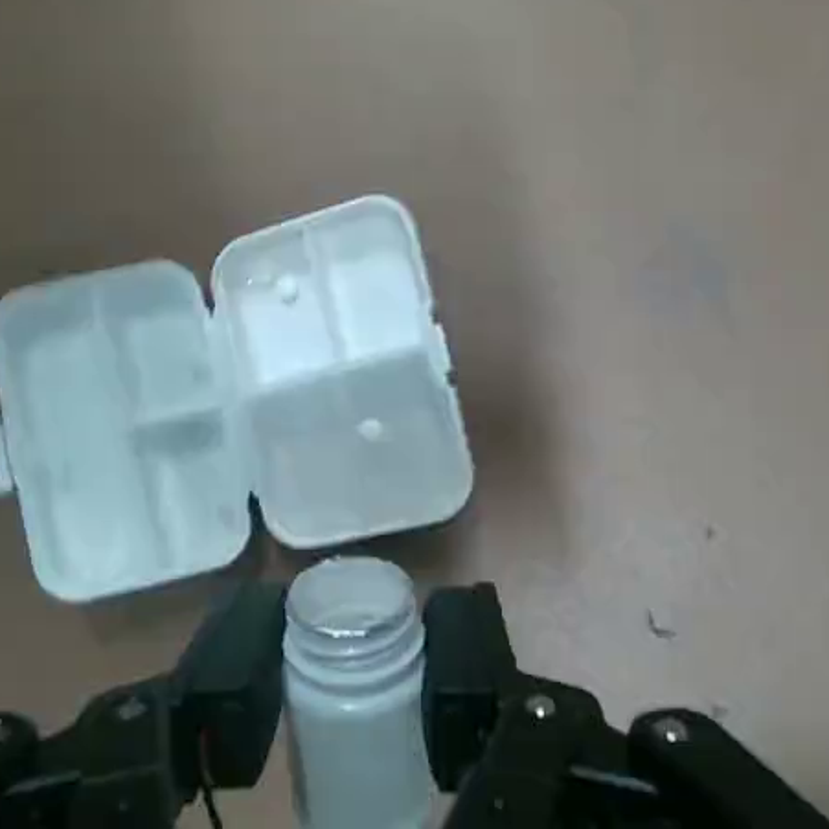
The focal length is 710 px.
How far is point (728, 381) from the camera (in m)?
0.244
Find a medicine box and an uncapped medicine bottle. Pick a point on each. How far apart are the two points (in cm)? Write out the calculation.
Medicine box: at (346, 408), depth: about 23.7 cm
Uncapped medicine bottle: at (348, 684), depth: about 11.9 cm
Difference in the image plane: about 4.5 cm
Depth difference = 23.7 - 11.9 = 11.8 cm
Straight-line distance = sqrt(difference in the image plane^2 + depth difference^2) = sqrt(4.5^2 + 11.8^2) = 12.6 cm
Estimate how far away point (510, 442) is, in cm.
25.2
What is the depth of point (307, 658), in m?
0.122
